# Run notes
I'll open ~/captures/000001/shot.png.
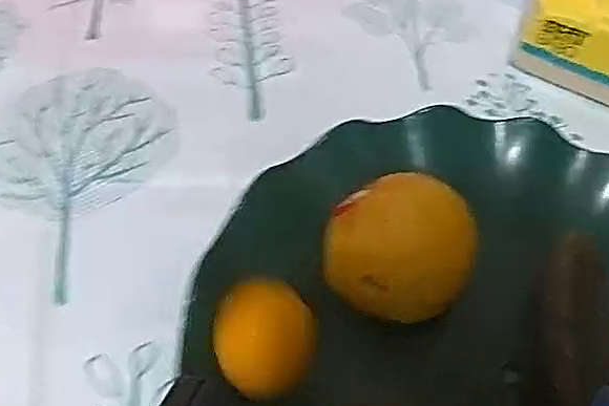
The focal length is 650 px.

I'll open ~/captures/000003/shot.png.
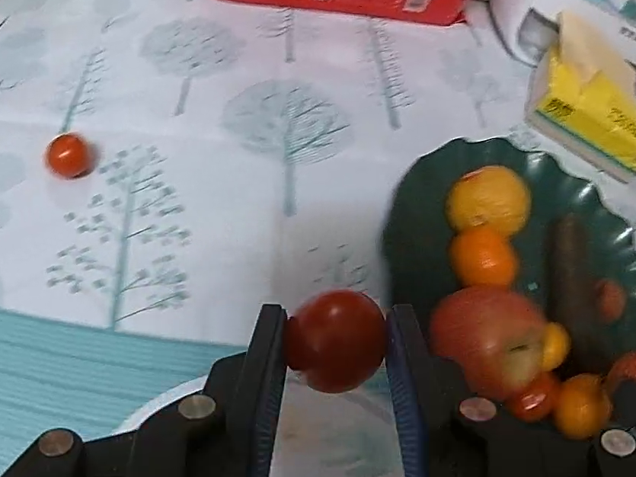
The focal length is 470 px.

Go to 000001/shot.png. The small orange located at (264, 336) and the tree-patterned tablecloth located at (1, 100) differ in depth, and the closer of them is the small orange.
